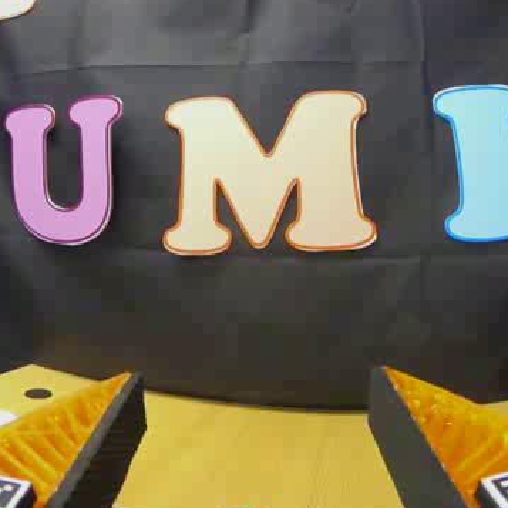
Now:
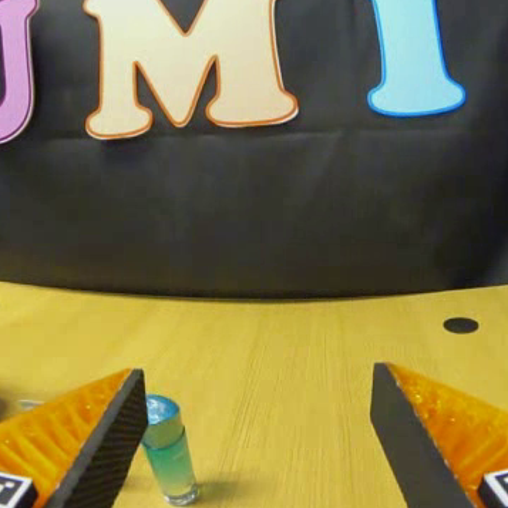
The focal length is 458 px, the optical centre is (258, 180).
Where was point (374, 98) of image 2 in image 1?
[451, 225]
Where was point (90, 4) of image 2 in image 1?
[172, 115]
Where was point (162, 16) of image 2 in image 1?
[245, 134]
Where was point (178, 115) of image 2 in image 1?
[257, 237]
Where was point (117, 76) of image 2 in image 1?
[197, 192]
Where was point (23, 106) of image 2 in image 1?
[100, 211]
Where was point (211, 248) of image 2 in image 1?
[281, 365]
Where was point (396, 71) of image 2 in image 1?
[473, 197]
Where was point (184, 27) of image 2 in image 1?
[266, 147]
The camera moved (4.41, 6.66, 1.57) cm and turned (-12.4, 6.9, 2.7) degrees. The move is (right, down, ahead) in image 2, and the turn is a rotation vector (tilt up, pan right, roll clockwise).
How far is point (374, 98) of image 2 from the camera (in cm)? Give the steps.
Match in image 1: (451, 225)
Lens distortion: too large to triangulate
Estimated depth ≈ 76.4 cm
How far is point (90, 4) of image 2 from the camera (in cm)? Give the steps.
Match in image 1: (172, 115)
Lens distortion: too large to triangulate
Estimated depth ≈ 77.2 cm
